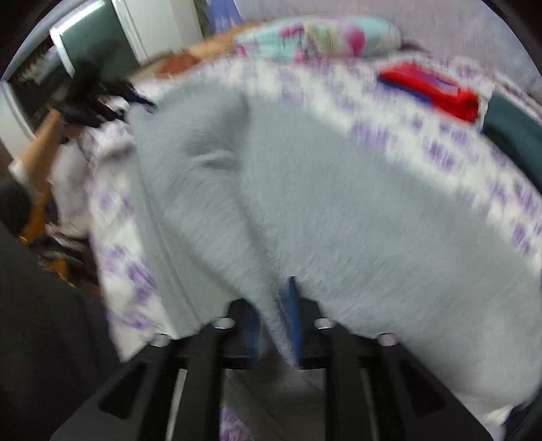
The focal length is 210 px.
Q: In the actual world, the spot at pixel x=233, y=264 is how far from the spot at pixel x=390, y=176, in centimeters? Round it.
A: about 15 cm
Q: What depth does the camera see the spot at pixel x=278, y=62 at, in centimeters? Round it.
A: about 42 cm
Q: does the spot at pixel x=423, y=132 sit further than 40 cm away from the lens
A: no
Q: Of the spot at pixel x=390, y=176 and the spot at pixel x=150, y=347, which lies nearer to the camera?
A: the spot at pixel x=150, y=347
Q: Measure the spot at pixel x=278, y=62 to the spot at pixel x=310, y=338, straight line. Use centimeters. Round it.
A: about 60 cm
Q: The spot at pixel x=233, y=264 vs the spot at pixel x=310, y=338: is the first one farther from the camera?
A: yes
